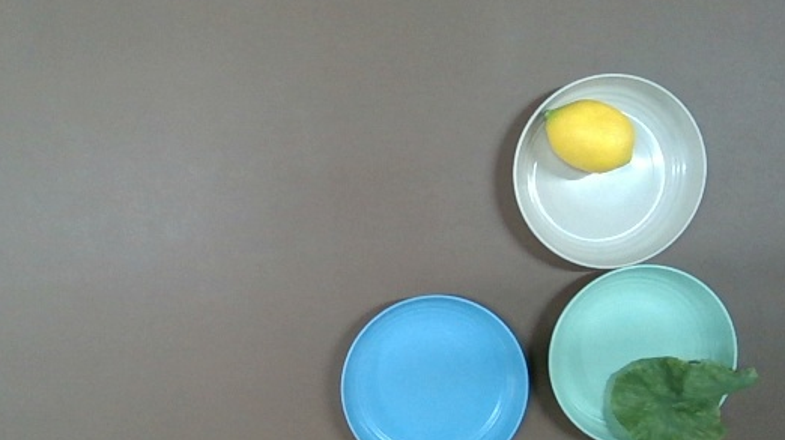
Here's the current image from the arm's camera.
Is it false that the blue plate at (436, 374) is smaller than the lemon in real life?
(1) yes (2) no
1
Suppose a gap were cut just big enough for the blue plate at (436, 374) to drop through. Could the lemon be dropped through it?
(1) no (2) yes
2
